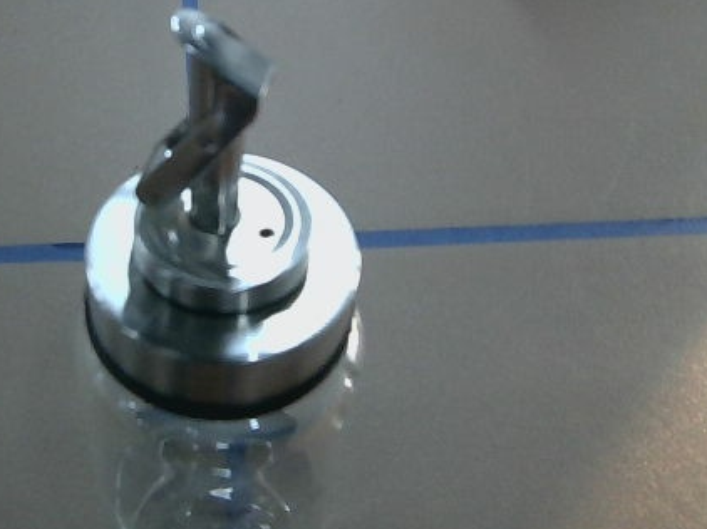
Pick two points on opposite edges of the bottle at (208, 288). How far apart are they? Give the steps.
Physical span: about 4.8 cm
Endpoints: (87, 288), (356, 288)
Span in pixels = 356 - 87 = 269 px
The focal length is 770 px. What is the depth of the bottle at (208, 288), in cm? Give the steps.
Distance = focal length * physical span / span in pixels = 770 * 4.8 / 269 = 13.7 cm
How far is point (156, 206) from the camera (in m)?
0.140
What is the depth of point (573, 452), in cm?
29.5
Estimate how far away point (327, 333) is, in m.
0.135
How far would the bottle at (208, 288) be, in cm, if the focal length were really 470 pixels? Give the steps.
Distance = focal length * physical span / span in pixels = 470 * 4.8 / 269 = 8.4 cm
